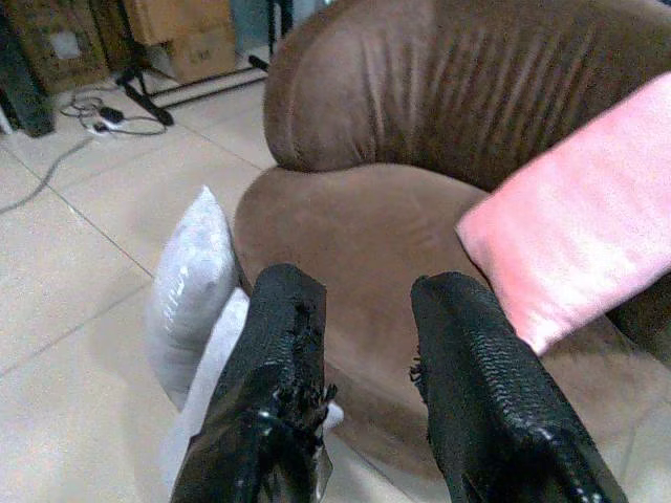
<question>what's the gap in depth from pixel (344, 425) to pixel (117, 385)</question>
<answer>22.5cm</answer>
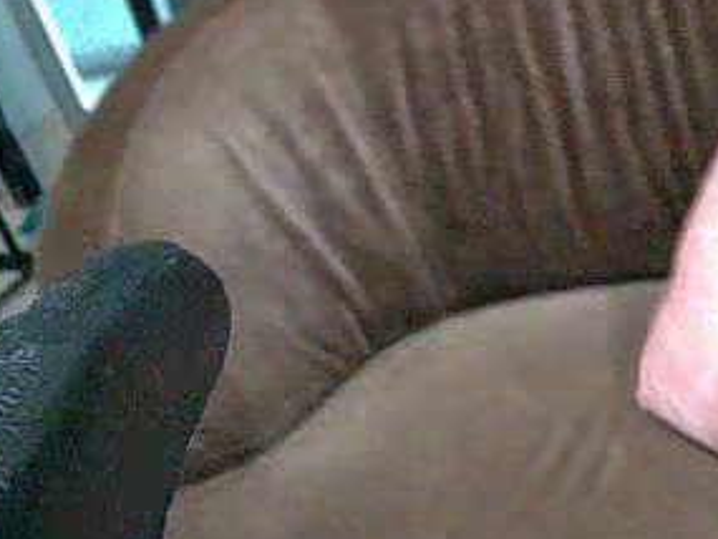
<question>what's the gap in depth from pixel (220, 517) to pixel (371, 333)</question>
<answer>12.4cm</answer>
